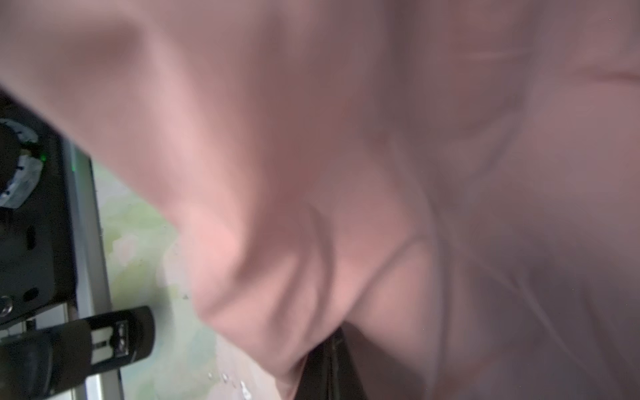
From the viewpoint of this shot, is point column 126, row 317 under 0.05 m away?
no
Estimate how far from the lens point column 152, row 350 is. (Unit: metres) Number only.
0.134
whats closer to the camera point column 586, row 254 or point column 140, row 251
point column 586, row 254
